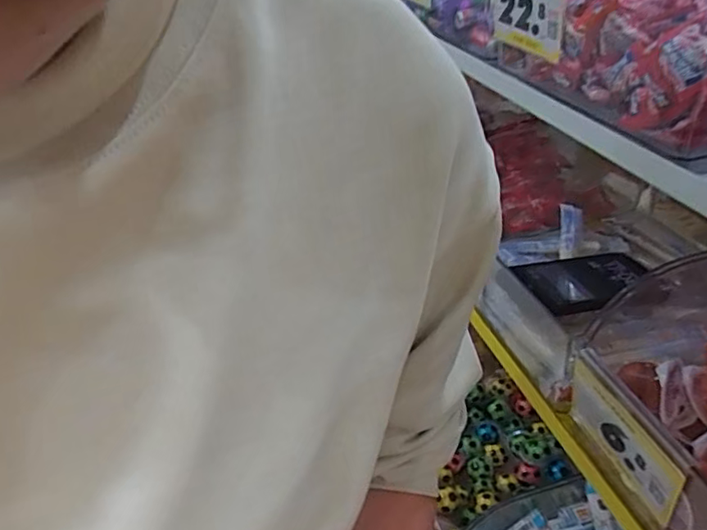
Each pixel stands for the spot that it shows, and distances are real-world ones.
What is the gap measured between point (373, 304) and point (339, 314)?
0.018 m

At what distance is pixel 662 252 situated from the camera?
0.604 m

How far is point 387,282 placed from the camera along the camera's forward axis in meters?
0.230

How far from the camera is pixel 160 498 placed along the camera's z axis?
0.184 m

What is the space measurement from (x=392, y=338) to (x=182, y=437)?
0.316ft

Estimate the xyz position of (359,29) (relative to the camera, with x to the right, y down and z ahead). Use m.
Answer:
(0.002, -0.089, 0.214)

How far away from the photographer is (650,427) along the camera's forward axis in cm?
35.7

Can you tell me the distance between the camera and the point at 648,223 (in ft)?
2.252

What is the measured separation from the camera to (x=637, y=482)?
0.382m

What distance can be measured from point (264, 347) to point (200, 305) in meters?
0.031

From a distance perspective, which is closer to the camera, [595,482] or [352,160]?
[352,160]

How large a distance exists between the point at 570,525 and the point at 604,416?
209 millimetres

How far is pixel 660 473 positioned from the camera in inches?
13.92

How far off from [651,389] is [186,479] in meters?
0.344

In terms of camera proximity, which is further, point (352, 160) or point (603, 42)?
point (603, 42)

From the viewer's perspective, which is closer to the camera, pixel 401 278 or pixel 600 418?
pixel 401 278

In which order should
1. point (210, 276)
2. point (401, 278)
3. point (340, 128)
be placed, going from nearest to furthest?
point (210, 276) → point (340, 128) → point (401, 278)

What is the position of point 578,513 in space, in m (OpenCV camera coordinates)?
(0.215, 0.238, 0.544)

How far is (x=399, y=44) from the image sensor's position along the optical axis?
8.69 inches

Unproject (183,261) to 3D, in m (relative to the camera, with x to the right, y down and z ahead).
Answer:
(-0.054, -0.001, 0.175)

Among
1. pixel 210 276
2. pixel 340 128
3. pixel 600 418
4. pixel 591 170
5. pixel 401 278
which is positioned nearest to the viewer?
pixel 210 276

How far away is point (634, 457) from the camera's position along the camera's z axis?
374 mm

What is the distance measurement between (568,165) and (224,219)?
0.712 m
